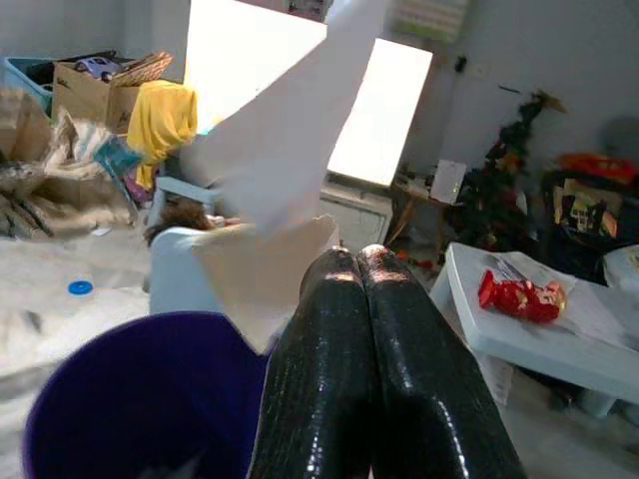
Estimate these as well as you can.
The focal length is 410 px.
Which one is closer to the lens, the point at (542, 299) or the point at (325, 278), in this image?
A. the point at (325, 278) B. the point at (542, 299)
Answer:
A. the point at (325, 278)
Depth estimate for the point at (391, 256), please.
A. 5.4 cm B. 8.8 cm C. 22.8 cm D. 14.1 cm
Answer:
B. 8.8 cm
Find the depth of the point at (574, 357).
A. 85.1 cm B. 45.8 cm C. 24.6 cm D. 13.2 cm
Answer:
A. 85.1 cm
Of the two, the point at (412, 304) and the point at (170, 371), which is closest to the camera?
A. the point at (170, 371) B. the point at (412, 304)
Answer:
B. the point at (412, 304)
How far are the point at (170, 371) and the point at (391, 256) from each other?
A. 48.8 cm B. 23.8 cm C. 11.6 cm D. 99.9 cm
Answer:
A. 48.8 cm
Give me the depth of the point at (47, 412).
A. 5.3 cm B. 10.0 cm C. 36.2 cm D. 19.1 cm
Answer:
C. 36.2 cm
